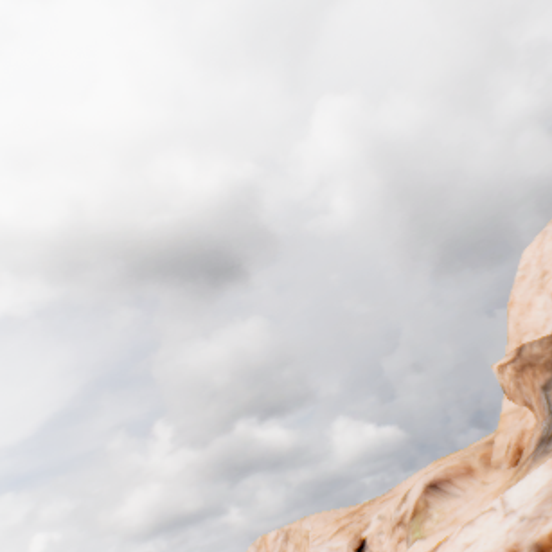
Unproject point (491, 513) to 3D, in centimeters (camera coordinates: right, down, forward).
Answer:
(615, 662, 1648)

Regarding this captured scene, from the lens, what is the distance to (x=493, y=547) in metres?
15.2

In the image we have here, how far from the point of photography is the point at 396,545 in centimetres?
3598

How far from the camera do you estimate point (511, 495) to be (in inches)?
651

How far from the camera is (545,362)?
33325 mm

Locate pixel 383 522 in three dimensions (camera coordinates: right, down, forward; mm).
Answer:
(7471, 16503, 40022)

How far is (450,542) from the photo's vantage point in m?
16.7

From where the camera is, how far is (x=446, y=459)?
137 feet

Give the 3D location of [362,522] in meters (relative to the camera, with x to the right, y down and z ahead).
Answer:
(6.50, 17.84, 43.35)

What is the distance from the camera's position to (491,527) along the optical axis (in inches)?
627

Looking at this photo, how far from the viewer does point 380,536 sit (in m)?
39.5

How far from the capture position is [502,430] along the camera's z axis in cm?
3671
